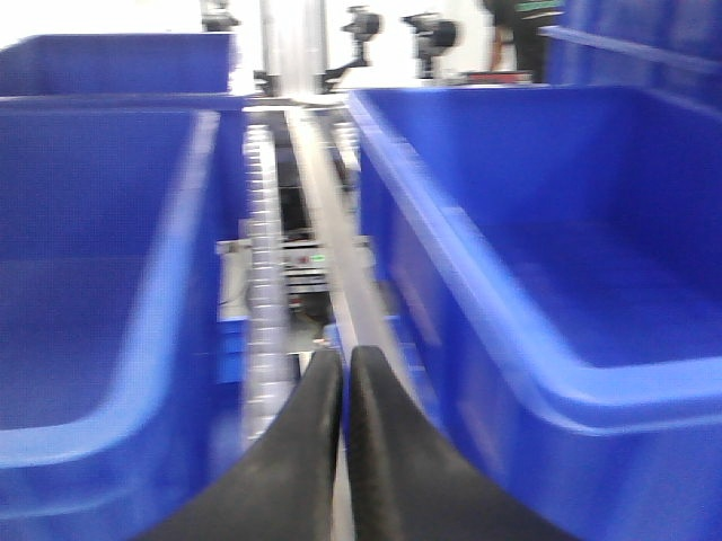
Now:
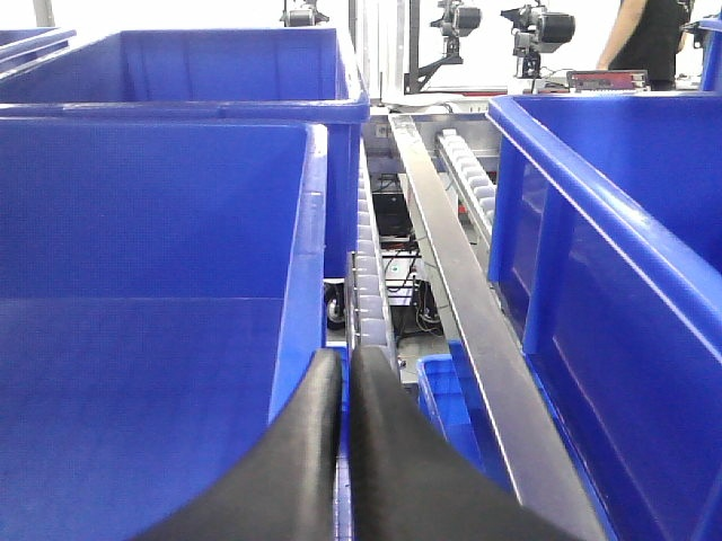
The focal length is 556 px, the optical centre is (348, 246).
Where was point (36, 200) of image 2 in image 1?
out of view
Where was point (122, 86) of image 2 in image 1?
[42, 82]
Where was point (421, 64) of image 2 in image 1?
[331, 67]
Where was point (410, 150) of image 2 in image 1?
[307, 141]
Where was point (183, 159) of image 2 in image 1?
[95, 140]
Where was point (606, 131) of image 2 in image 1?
[434, 116]
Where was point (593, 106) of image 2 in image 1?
[423, 96]
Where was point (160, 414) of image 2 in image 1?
[84, 337]
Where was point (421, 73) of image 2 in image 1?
[330, 75]
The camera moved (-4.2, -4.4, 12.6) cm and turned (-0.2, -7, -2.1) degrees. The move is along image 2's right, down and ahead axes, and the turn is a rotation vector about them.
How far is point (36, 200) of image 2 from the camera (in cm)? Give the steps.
In image 1: out of view, so can't triangulate
Estimated depth ≈ 44.1 cm
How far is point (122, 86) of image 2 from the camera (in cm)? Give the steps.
In image 1: (42, 82)
Lens distortion: small
With the camera's turn undone = (42, 82) rotated by (0.2, 7, 2.1) degrees = (131, 80)
Shift in x = 131 − 122 = 9 px, too small to triangulate
Estimated depth ≈ 85.1 cm
